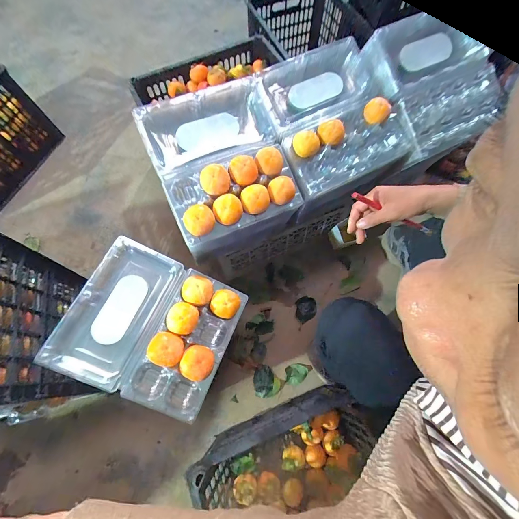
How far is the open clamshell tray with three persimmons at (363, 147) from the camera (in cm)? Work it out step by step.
Edges: (286, 60), (358, 185)
Physical size ≈ 32.6 cm
Size in pixels = √((358 − 286)² + (185 − 60)²) = 144 px
Focal length ≈ 270 px
Depth = focal length × physical size / size in pixels = 270 × 32.6 / 144 = 61.1 cm
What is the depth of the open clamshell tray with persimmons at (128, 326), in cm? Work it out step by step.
Edges: (73, 300), (220, 363)
Physical size ≈ 31.3 cm
Size in pixels = √((220 − 73)² + (363 − 300)²) = 160 px
Depth = focal length × physical size / size in pixels = 270 × 31.3 / 160 = 52.8 cm
